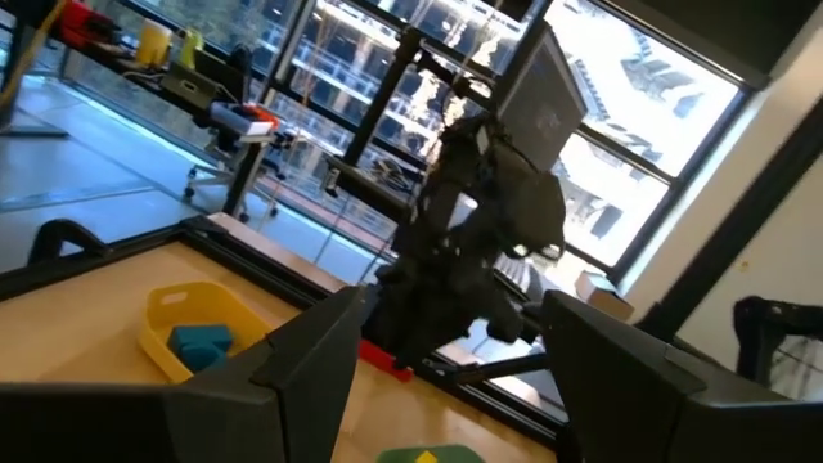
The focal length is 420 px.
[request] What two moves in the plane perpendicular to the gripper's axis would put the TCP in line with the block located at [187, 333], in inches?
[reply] left: 10.3 in / down: 7.9 in
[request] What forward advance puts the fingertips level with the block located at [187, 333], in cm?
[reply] 29.3 cm
